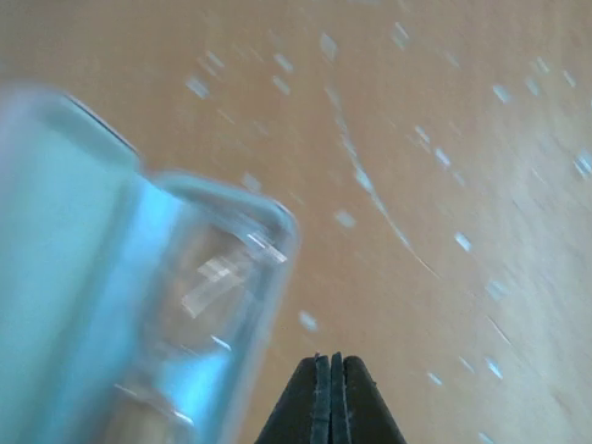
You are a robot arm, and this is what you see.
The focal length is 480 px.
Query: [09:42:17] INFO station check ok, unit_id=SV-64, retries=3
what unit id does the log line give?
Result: the unit id is SV-64.
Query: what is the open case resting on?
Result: a brown, wood-like surface
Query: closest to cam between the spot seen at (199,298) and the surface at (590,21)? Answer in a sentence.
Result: Of the spot seen at (199,298) and the surface at (590,21), the shallower in depth is the spot seen at (199,298).
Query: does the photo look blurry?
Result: yes, it does
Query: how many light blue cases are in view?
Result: there's one light blue case.
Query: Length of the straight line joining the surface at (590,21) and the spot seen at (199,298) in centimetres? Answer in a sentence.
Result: From the surface at (590,21) to the spot seen at (199,298) it is 24.5 centimeters.
